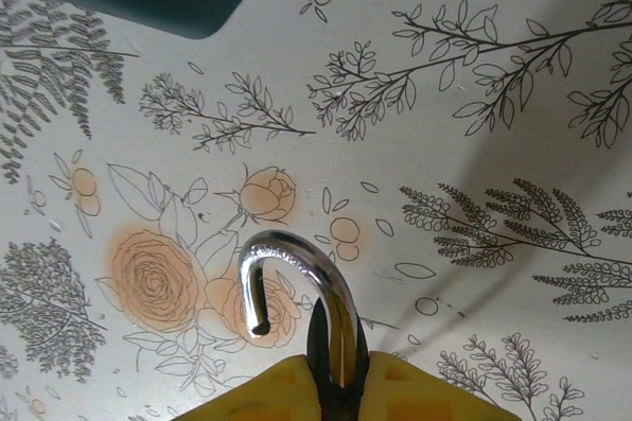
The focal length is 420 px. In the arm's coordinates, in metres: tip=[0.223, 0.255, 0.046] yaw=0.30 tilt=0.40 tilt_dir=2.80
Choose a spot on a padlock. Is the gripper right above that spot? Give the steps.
Padlock: pixel (334, 302)
Going straight down, the gripper lands at: (373, 317)
Error right in the picture ≈ 0.001 m
Error up in the picture ≈ 0.021 m
Picture right, in the arm's axes = (cos(yaw), sin(yaw)) = (cos(0.30), sin(0.30)) = (0.955, 0.296)
Picture up, in the arm's axes = (-sin(yaw), cos(yaw)) = (-0.296, 0.955)
Move = error right * picture right + error up * picture up = 0.001 * (0.955, 0.296) + 0.021 * (-0.296, 0.955) = (-0.005, 0.020) m
Goal = tip + move = (0.223, 0.255) + (-0.005, 0.020) = (0.218, 0.275) m
Length of the move = sqrt((-0.005)^2 + 0.020^2) = 0.021 m
Lined up (within 0.02 m)? 0.021 >= 0.02, so no
